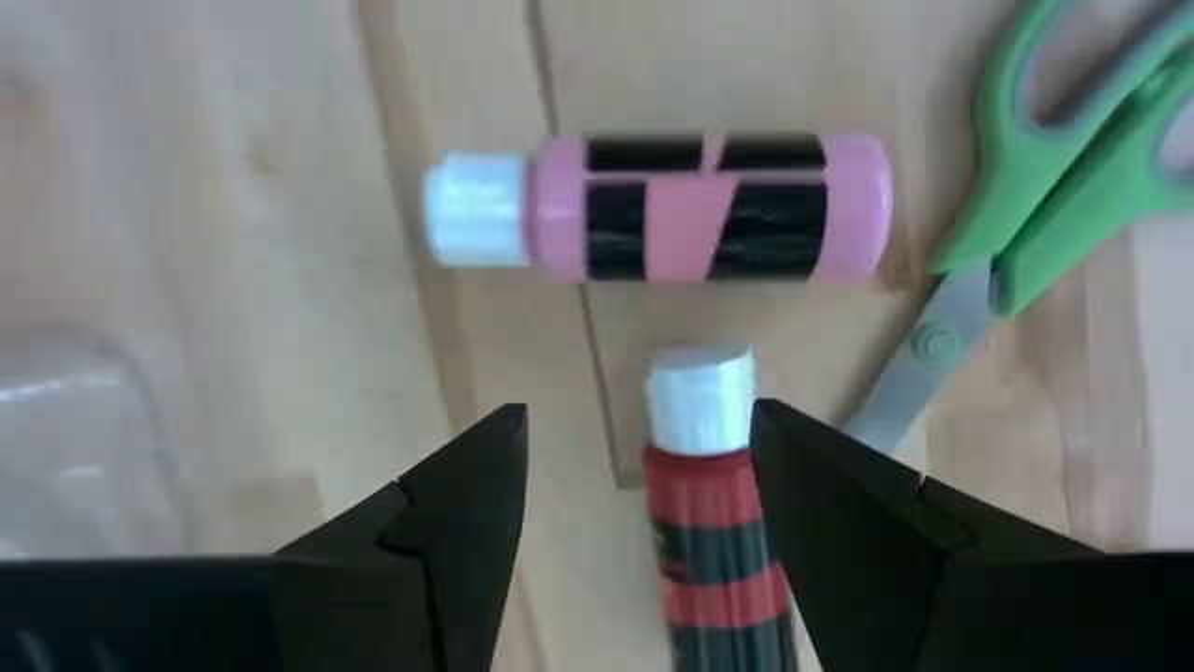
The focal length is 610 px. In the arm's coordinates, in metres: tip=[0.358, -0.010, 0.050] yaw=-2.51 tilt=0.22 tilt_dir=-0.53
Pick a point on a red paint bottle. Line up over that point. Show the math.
Red paint bottle: pixel (706, 504)
Going straight down, the gripper lands at: (652, 387)
Gap right in the picture ≈ 0.013 m
Gap up in the picture ≈ -0.026 m
Picture right, in the arm's axes = (cos(yaw), sin(yaw)) = (cos(-2.51), sin(-2.51)) = (-0.807, -0.590)
Picture up, in the arm's axes = (-sin(yaw), cos(yaw)) = (0.590, -0.807)
Move = gap right × picture right + gap up × picture up = 0.013 × (-0.807, -0.590) + (-0.026) × (0.590, -0.807) = (-0.026, 0.013) m
New position = tip + move = (0.358, -0.010) + (-0.026, 0.013) = (0.332, 0.003) m
Distance to move = √((-0.026)² + 0.013²) = 0.029 m
Already lined up (within 0.02 m)? 0.029 ≥ 0.02, so no
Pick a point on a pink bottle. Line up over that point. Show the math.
Pink bottle: pixel (717, 206)
Going straight down, the gripper lands at: (652, 387)
Gap right in the picture ≈ 0.012 m
Gap up in the picture ≈ 0.042 m
Picture right, in the arm's axes = (cos(yaw), sin(yaw)) = (cos(-2.51), sin(-2.51)) = (-0.807, -0.590)
Picture up, in the arm's axes = (-sin(yaw), cos(yaw)) = (0.590, -0.807)
Move = gap right × picture right + gap up × picture up = 0.012 × (-0.807, -0.590) + 0.042 × (0.590, -0.807) = (0.015, -0.041) m
New position = tip + move = (0.358, -0.010) + (0.015, -0.041) = (0.373, -0.051) m
Distance to move = √(0.015² + (-0.041)²) = 0.044 m
Already lined up (within 0.02 m)? 0.044 ≥ 0.02, so no
